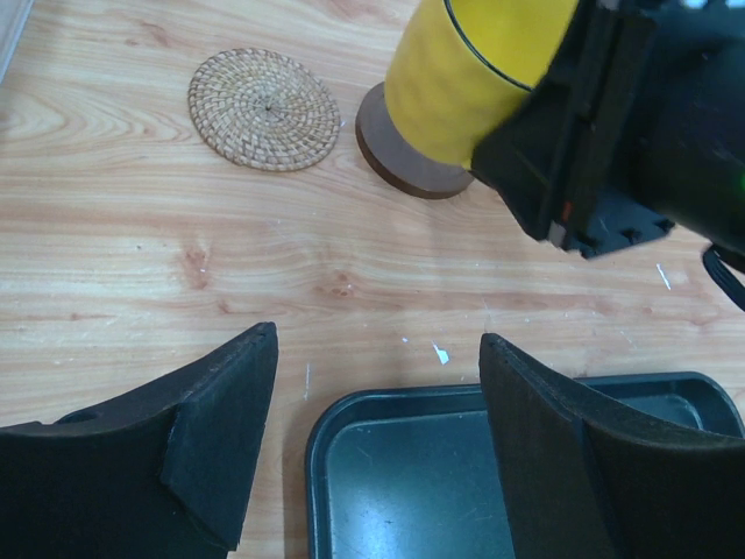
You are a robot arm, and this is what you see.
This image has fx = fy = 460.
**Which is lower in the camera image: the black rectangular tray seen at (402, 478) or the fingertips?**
the black rectangular tray seen at (402, 478)

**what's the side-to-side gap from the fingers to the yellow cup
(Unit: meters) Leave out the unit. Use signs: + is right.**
0.037

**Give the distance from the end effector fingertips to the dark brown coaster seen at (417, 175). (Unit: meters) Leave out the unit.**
0.224

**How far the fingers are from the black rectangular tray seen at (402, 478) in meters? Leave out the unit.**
0.154

